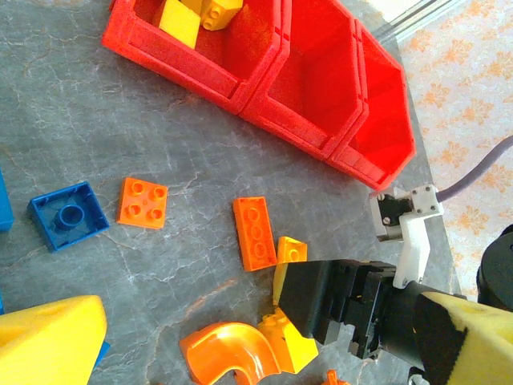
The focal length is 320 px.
Pulling the blue brick at column 68, row 215 toward the side edge of the photo it's closest to: left or right? Answer: left
To get the blue brick at column 68, row 215 sharp after focusing on the upturned orange brick at column 255, row 233, would the focus have to move farther out? Answer: no
If this shot were displayed mirrored, like a selfie preview, is the blue brick at column 68, row 215 on the right or left of the orange arch at column 228, row 357? Answer: right
